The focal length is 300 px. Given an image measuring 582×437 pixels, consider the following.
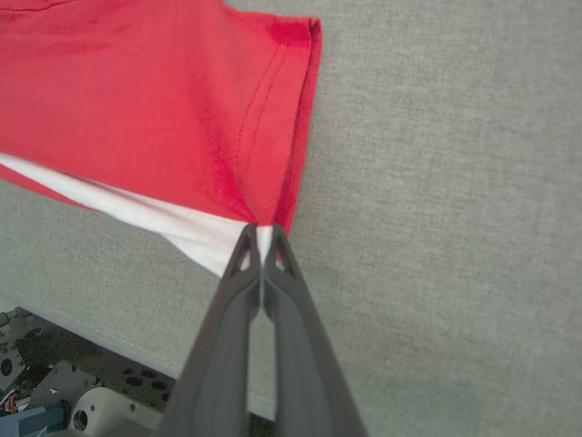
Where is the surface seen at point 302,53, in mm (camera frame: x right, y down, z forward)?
(6, -88, 158)

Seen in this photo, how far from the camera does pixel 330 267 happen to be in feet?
0.481

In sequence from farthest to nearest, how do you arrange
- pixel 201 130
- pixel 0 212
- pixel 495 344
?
pixel 0 212 > pixel 201 130 > pixel 495 344

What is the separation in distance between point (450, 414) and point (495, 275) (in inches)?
2.50

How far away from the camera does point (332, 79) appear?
15.7 centimetres

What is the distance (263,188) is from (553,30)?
162mm

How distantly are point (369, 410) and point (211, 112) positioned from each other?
0.531ft

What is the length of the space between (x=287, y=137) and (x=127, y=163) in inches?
3.52

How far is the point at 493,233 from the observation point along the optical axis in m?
0.138

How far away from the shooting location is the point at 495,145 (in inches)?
5.64

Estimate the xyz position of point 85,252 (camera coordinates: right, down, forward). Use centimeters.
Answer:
(-12.4, 2.0, 17.0)

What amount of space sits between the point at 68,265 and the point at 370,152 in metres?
0.187

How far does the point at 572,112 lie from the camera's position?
14.1cm

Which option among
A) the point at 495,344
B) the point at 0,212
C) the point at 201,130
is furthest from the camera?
the point at 0,212

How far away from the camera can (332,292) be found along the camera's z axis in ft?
0.477

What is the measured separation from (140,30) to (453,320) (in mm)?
230

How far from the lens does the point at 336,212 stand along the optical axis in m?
0.149

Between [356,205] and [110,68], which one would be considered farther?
[110,68]

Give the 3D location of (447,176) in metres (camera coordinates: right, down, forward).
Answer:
(0.072, -0.019, 0.144)

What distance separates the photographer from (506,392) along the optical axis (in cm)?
13.0

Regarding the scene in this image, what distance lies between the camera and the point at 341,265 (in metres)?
0.146

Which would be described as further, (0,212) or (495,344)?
(0,212)

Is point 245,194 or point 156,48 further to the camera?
point 156,48
